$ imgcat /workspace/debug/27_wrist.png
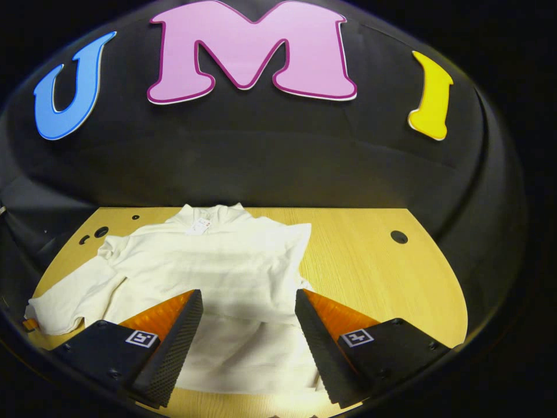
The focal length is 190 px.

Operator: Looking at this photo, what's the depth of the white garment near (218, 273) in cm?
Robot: 30.0 centimetres.
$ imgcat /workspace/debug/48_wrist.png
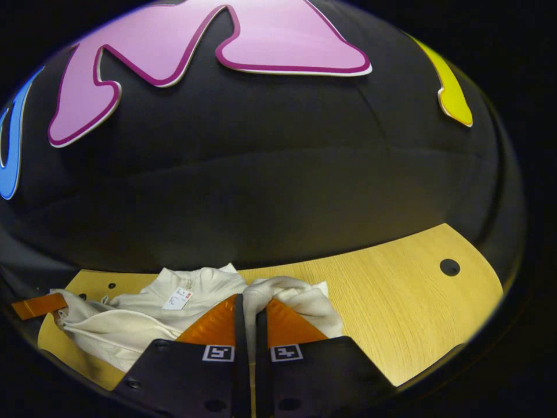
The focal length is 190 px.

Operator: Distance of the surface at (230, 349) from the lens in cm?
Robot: 5.7 centimetres.
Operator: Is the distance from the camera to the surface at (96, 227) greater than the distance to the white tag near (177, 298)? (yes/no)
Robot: No.
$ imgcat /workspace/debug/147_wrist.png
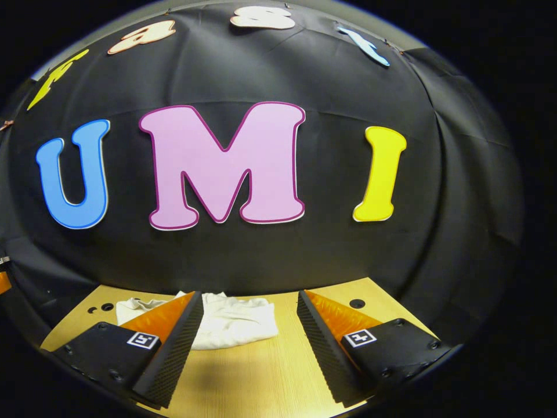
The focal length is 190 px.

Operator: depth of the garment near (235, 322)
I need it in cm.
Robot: 40.2 centimetres.
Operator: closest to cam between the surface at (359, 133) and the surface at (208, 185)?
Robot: The surface at (208, 185).
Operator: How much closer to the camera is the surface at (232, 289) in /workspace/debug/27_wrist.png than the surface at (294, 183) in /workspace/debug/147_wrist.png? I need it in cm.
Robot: 12.9 centimetres.
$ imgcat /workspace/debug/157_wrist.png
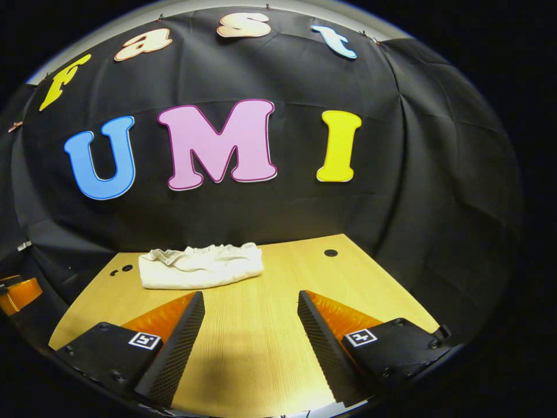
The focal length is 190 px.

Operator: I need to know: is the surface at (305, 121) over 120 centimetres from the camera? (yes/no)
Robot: No.
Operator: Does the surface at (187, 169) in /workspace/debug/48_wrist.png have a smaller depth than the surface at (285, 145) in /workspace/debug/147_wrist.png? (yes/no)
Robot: Yes.
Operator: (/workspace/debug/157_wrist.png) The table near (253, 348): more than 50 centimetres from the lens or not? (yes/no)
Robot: No.
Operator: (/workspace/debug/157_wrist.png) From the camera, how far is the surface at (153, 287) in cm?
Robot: 46.3 centimetres.
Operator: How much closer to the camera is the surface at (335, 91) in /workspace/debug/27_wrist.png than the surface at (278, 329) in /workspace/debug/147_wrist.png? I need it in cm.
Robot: 14.1 centimetres.
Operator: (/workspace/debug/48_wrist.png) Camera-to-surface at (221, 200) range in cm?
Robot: 20.1 centimetres.
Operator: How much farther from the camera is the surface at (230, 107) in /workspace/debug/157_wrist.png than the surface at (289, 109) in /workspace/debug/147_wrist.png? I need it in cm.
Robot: 12.0 centimetres.
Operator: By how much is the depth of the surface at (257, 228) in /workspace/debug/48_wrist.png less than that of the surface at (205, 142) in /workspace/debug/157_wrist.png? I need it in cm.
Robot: 25.2 centimetres.
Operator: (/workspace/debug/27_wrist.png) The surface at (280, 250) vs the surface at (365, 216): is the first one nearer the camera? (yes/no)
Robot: Yes.
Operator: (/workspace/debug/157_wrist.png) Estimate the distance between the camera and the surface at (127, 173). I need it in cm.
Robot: 45.5 centimetres.
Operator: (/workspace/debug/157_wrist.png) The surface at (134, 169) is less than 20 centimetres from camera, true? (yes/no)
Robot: No.
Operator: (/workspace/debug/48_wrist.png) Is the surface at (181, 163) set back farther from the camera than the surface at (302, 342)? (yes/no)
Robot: Yes.
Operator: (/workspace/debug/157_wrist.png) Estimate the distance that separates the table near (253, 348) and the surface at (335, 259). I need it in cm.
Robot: 45.0 centimetres.
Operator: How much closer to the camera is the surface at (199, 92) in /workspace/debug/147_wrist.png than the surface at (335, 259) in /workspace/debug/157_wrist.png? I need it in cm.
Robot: 35.1 centimetres.
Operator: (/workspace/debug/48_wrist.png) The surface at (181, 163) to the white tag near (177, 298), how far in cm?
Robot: 25.7 centimetres.
